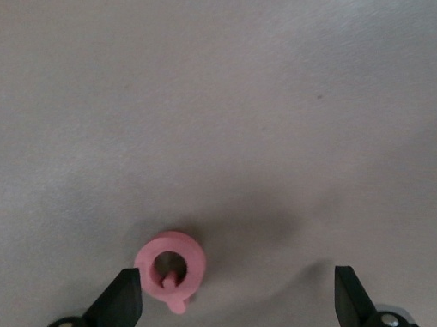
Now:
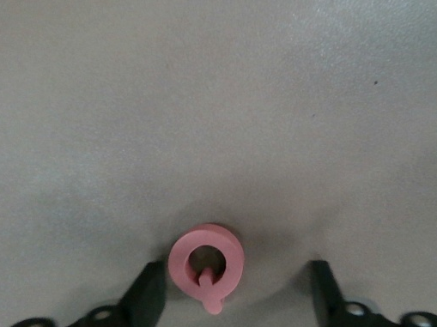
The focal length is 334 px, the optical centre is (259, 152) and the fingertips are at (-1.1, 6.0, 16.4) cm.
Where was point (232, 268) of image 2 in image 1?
[193, 271]
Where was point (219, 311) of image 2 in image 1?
[183, 311]
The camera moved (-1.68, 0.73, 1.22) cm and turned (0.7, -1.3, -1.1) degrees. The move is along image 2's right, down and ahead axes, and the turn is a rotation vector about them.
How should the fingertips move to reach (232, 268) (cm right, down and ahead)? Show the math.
In image 1: (193, 271)
Lens distortion: small
Corrected for the turn = (193, 271) rotated by (-0.7, 1.3, 1.1) degrees = (198, 274)
Parallax in x = 198 - 232 = -34 px
Pixels from centre = 198 - 259 = -61 px
Depth = (focal length * move right - pixels from centre * move ahead) / parallax = (334 * (-1.68) - (-61) * 1.22) / (-34) = (-561.12 - (-74.42)) / (-34) = -486.7 / (-34) = 14.3 cm
Right of the camera = (x - centre x) * depth / focal length = (232 - 259) * 14.3 / 334 = -1.2 cm
Down from the camera = (y - centre y) * depth / focal length = (268 - 152) * 14.3 / 334 = 5.0 cm
Offset = (right, down, depth) - fingertips = (-1.2, 5.0, 14.3) - (-1.1, 6.0, 16.4) = (-0.1, -1.0, -2.1) cm
Between the fingers? maybe
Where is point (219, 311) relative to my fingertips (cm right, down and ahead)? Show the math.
In image 1: (183, 311)
Lens distortion: small
Corrected for the turn = (183, 311) rotated by (-0.7, 1.3, 1.1) degrees = (187, 314)
Parallax in x = 187 - 219 = -32 px
Pixels from centre = 187 - 259 = -72 px
Depth = (focal length * move right - pixels from centre * move ahead) / parallax = (334 * (-1.68) - (-72) * 1.22) / (-32) = (-561.12 - (-87.84)) / (-32) = -473.28 / (-32) = 14.8 cm
Right of the camera = (x - centre x) * depth / focal length = (219 - 259) * 14.8 / 334 = -1.8 cm
Down from the camera = (y - centre y) * depth / focal length = (311 - 152) * 14.8 / 334 = 7.0 cm
Offset = (right, down, depth) - fingertips = (-1.8, 7.0, 14.8) - (-1.1, 6.0, 16.4) = (-0.7, 1.0, -1.6) cm
Between the fingers? yes
